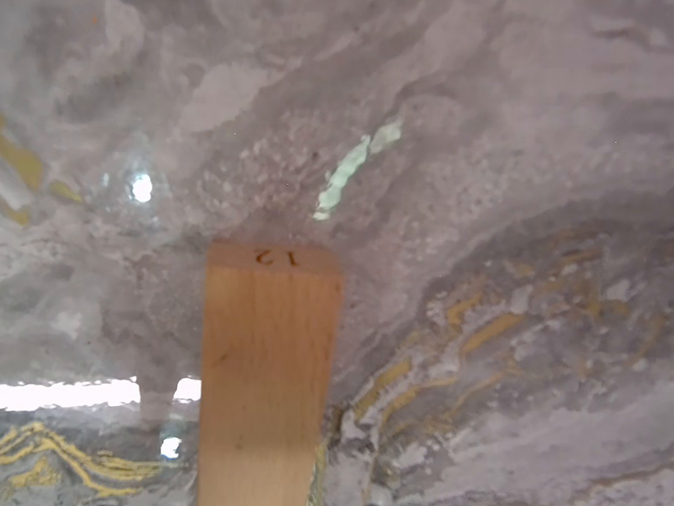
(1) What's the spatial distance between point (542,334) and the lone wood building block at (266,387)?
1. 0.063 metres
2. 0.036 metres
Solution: 1
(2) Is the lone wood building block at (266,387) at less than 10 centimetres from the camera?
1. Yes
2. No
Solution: 1
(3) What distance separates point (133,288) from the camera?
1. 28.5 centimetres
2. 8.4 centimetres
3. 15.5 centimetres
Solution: 2
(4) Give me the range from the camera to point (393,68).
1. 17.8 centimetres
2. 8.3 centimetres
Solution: 2
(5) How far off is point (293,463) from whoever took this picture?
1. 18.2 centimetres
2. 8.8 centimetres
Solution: 2
